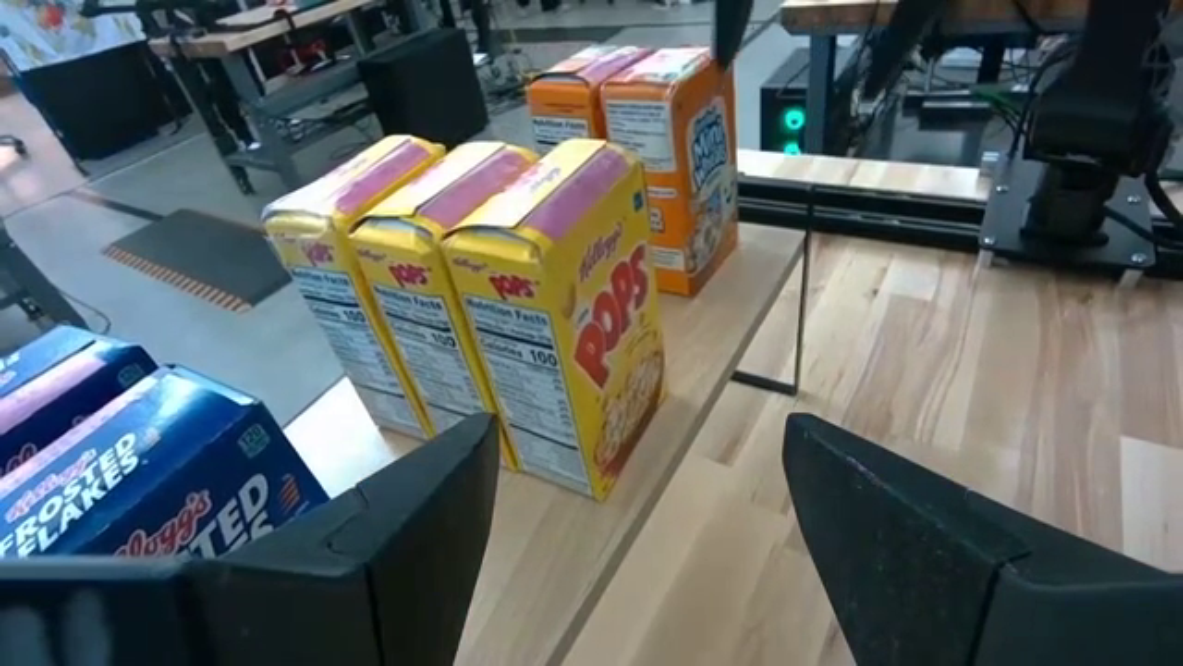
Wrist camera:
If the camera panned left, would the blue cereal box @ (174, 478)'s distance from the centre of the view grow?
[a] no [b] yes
a
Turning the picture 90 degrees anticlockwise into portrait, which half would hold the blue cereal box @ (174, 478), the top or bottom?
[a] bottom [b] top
a
